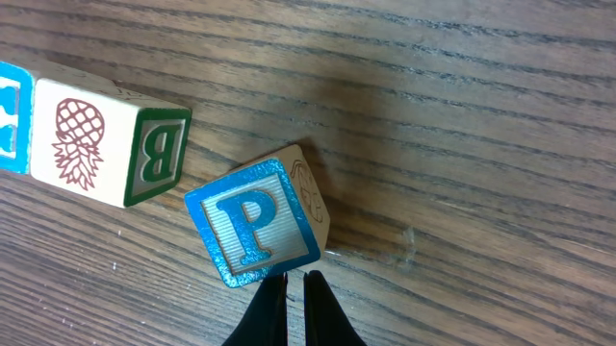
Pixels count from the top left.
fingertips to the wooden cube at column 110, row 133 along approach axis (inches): 0.3
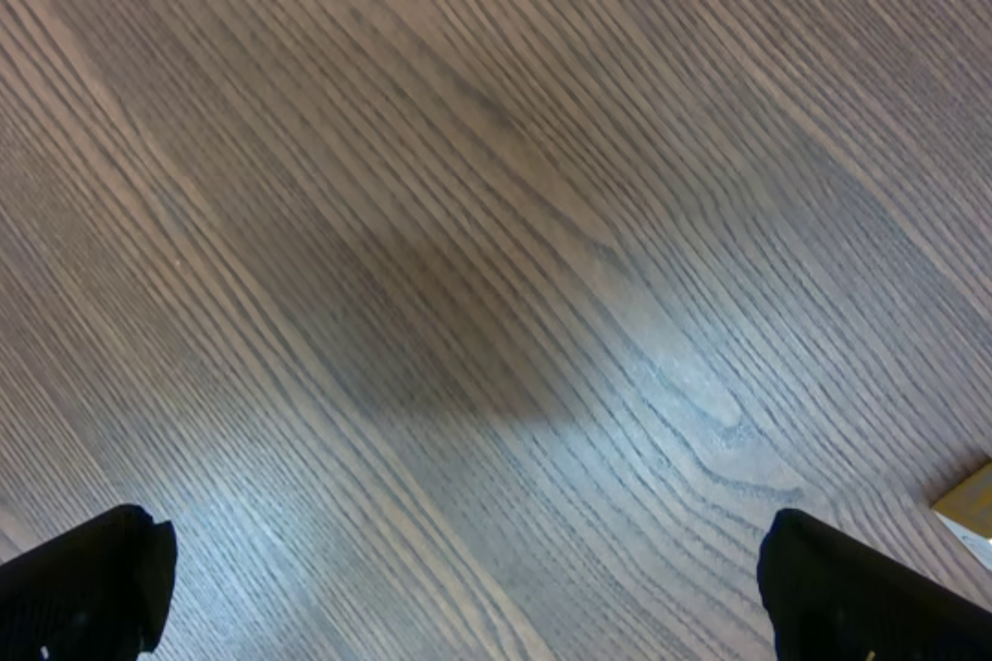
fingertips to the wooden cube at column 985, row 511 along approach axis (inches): 3.5
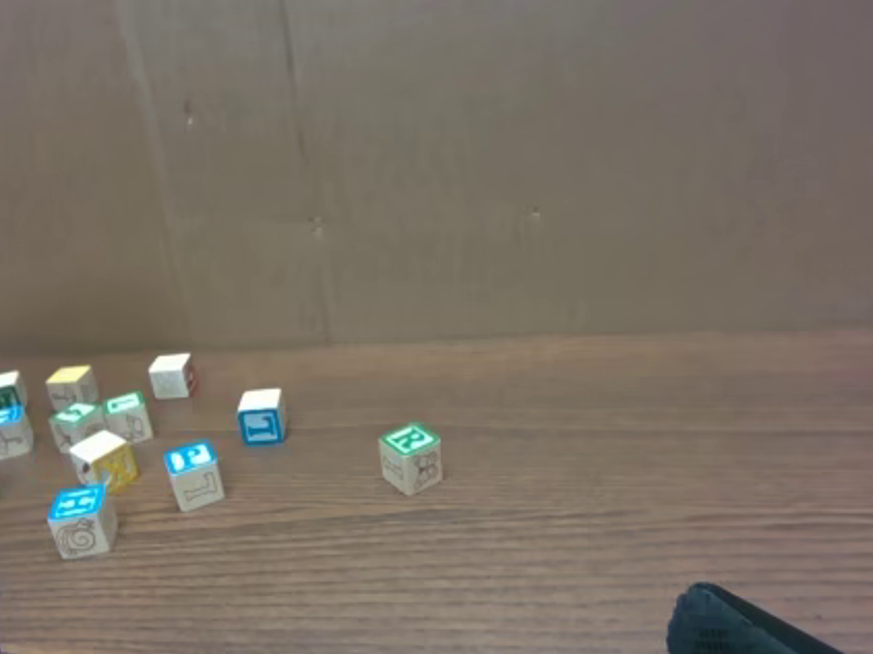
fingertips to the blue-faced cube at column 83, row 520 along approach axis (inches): 9.7
